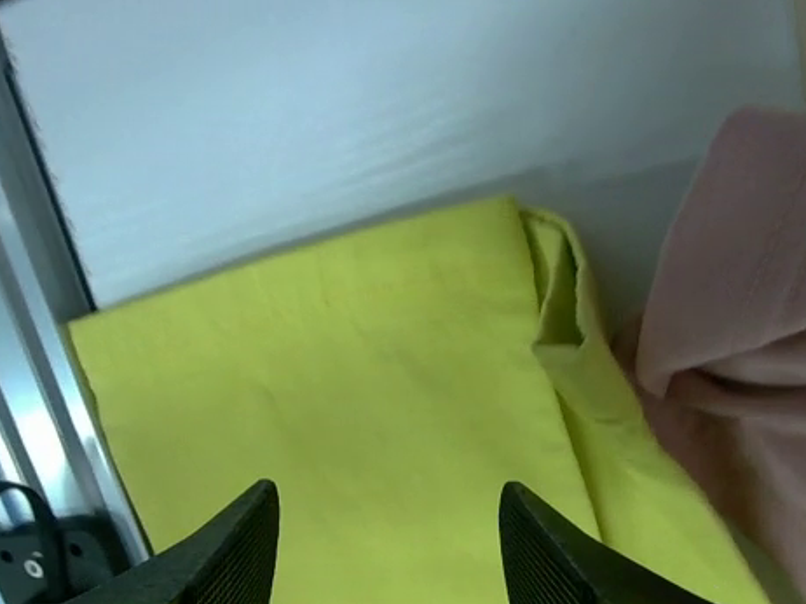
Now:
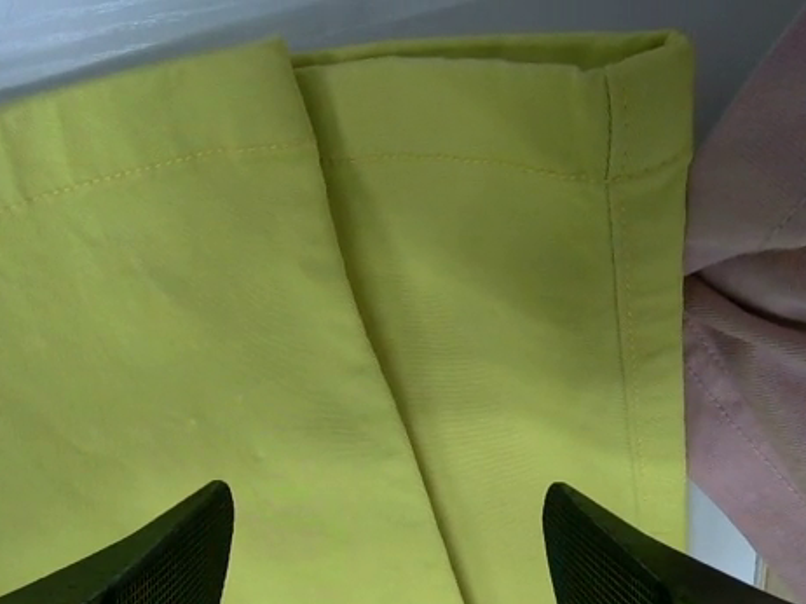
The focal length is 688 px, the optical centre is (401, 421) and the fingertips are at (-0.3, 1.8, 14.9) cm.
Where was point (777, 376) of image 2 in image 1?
[768, 440]
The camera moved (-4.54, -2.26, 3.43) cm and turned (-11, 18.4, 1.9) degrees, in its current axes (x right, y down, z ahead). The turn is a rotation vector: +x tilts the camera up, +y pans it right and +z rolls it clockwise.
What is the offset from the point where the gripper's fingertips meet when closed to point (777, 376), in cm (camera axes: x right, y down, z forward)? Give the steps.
Match in image 1: (768, 440)
Lens distortion: small
Without the rotation = (768, 440) rotated by (11, -18.4, -1.9) degrees = (519, 303)
Shift in x = 519 - 777 = -258 px
Pixels from centre = 519 - 401 = 118 px
Depth = (focal length * move right - pixels from centre * move ahead) / shift = (688 * (-4.54) - 118 * 3.43) / (-258) = (-3123.52 - 404.74) / (-258) = -3528.26 / (-258) = 13.7 cm
Right of the camera = (x - centre x) * depth / focal length = (777 - 401) * 13.7 / 688 = 7.5 cm
Down from the camera = (y - centre y) * depth / focal length = (376 - 421) * 13.7 / 688 = -0.9 cm
Offset = (right, down, depth) - fingertips = (7.5, -0.9, 13.7) - (-0.3, 1.8, 14.9) = (7.8, -2.7, -1.2) cm
Would the fingertips close on that exact spot? no
